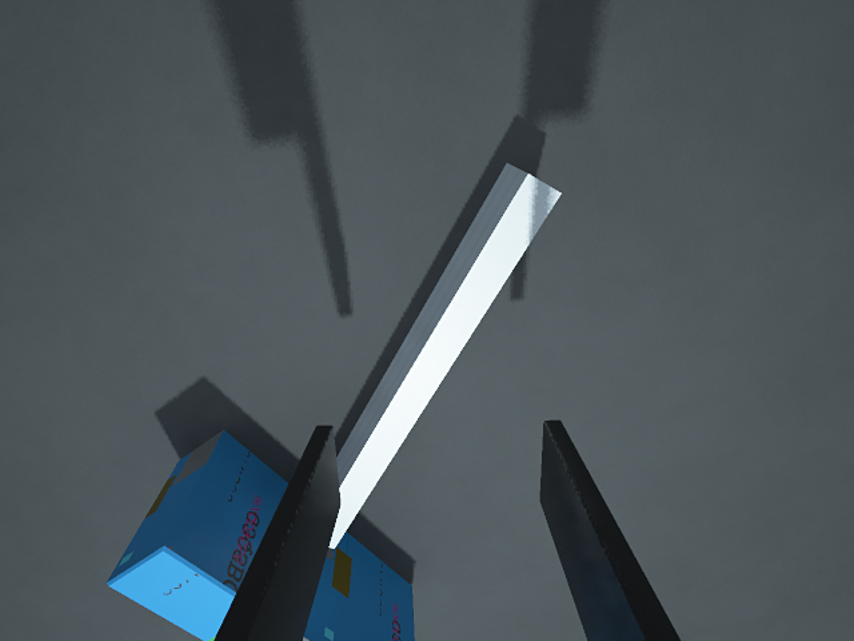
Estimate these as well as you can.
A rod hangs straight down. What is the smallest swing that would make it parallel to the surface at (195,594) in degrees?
about 90°
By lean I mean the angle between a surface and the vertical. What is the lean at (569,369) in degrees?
about 90°
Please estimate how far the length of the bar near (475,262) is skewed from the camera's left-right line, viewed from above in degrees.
about 61°
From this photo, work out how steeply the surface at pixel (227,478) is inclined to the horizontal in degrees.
about 90°
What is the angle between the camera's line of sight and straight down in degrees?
about 26°
